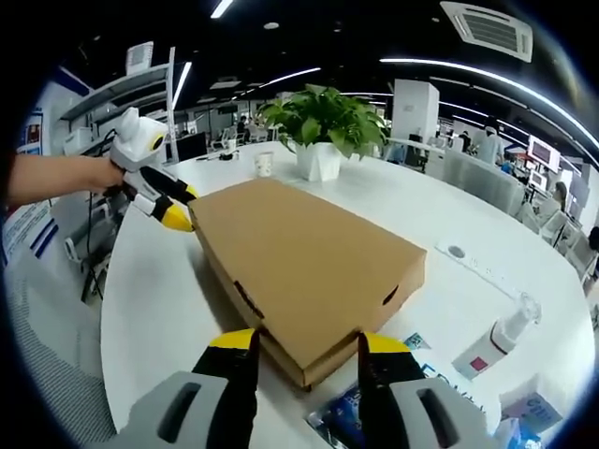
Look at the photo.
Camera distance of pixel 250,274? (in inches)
It's 5.4 in away.
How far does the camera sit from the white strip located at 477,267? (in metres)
About 0.274 m.
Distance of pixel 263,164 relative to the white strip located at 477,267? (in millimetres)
I'd say 667 mm.
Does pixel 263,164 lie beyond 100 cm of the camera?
nope
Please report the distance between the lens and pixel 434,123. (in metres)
About 3.852 m.
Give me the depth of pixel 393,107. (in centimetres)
Roughly 405.3 cm.
